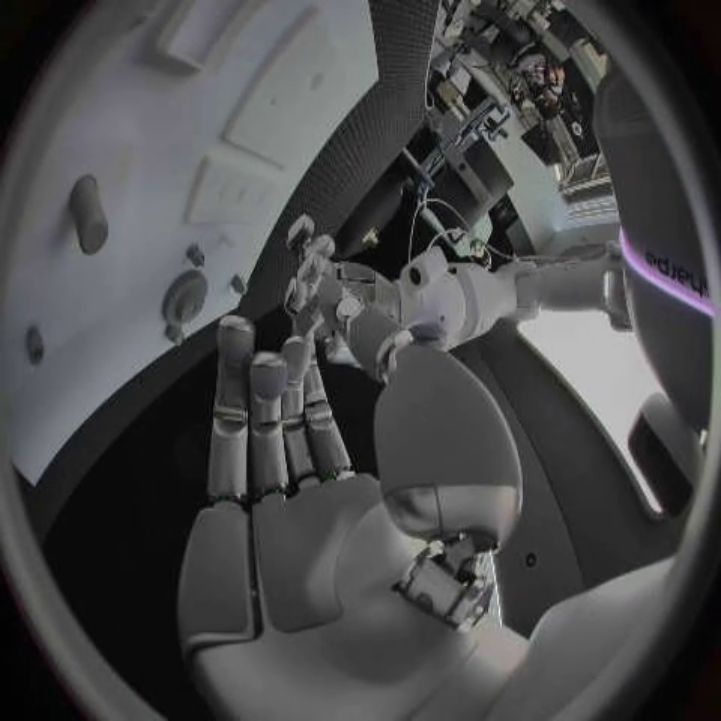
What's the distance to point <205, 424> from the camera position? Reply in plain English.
I'd say 0.550 m.

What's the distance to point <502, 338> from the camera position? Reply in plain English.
I'd say 1.842 m.

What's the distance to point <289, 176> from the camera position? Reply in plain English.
I'd say 0.207 m.

